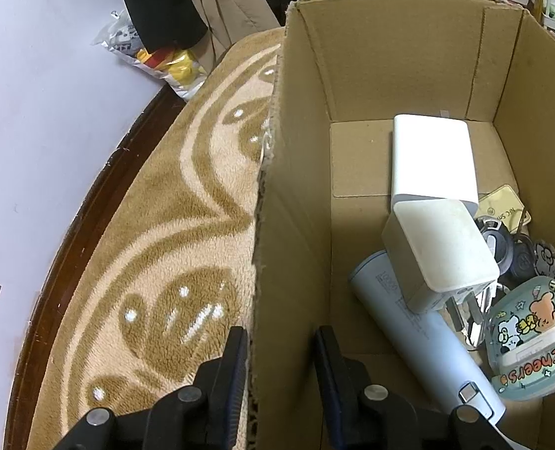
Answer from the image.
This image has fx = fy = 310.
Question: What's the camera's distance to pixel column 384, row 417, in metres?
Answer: The camera is 0.060 metres from pixel column 384, row 417.

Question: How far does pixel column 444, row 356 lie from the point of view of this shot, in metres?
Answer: 0.116 metres or so.

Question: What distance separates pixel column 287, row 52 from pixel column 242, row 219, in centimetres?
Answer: They're about 13.9 centimetres apart.

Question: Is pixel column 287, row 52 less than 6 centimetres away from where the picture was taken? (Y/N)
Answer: N

